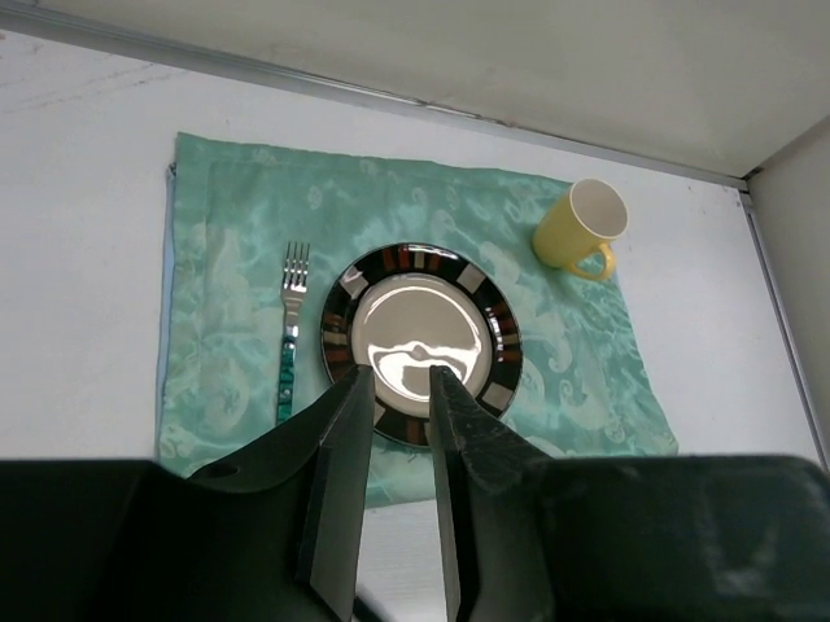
### tool tip to the plate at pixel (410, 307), distance please
1) 74 cm
2) 41 cm
2

### How far is the fork from the end of the gripper fingers?
1) 72 cm
2) 40 cm
2

### fingertips—the cloth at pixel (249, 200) distance?
1) 10 cm
2) 44 cm
3) 94 cm
4) 21 cm
2

